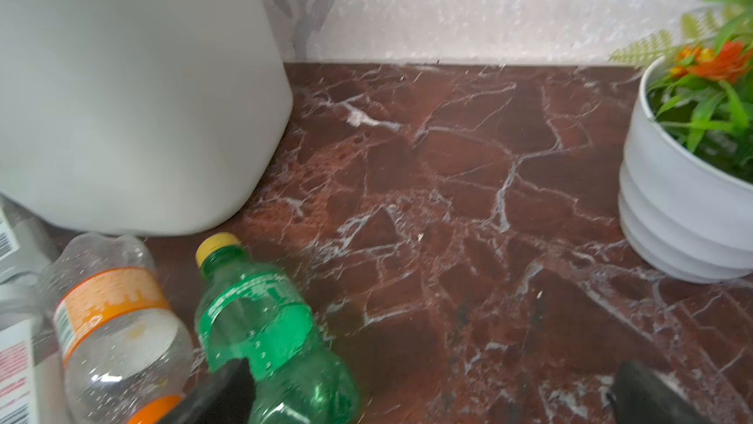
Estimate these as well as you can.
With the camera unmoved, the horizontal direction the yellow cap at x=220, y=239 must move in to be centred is right.
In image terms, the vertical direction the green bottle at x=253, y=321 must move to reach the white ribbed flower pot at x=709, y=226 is up.
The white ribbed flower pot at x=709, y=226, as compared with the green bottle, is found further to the right in the image.
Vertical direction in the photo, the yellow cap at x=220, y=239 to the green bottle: down.
